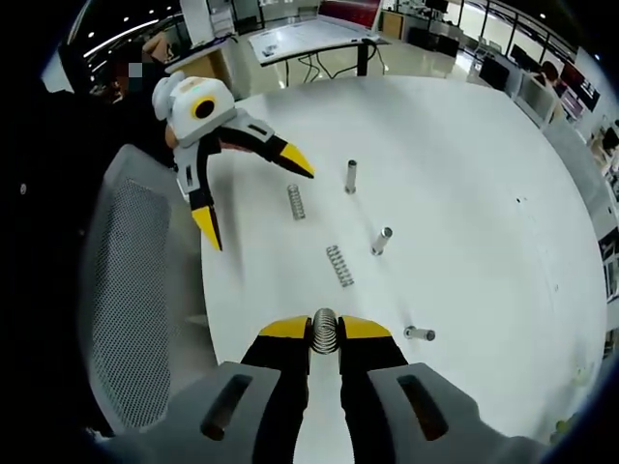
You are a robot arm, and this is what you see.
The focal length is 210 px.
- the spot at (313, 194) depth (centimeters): 29.5
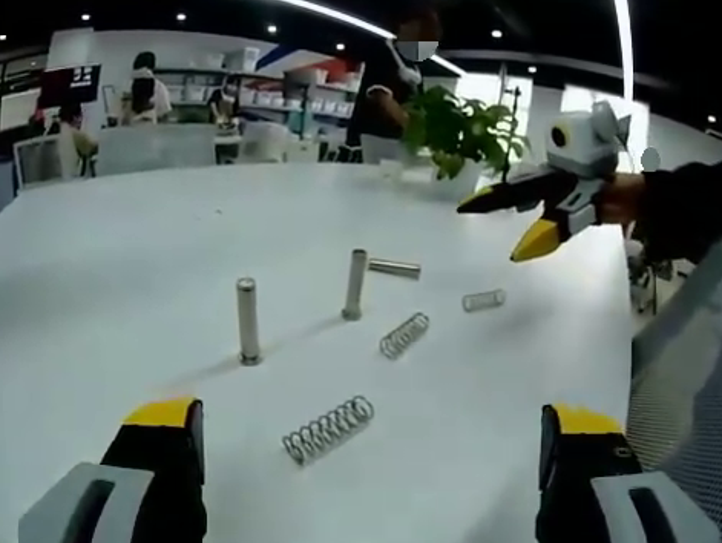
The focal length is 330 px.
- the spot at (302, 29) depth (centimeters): 370.9
